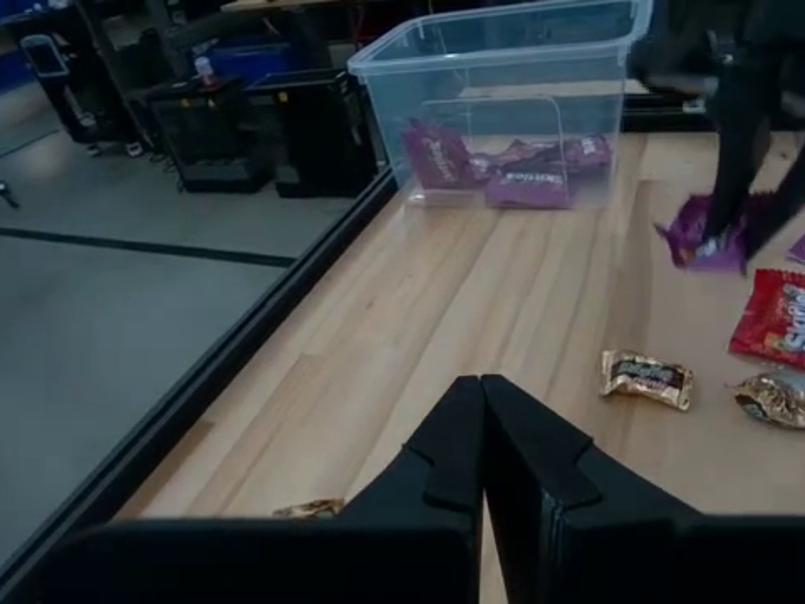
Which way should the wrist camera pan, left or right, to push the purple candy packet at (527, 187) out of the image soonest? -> left
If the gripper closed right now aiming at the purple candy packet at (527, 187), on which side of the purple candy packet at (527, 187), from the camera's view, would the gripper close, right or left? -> left
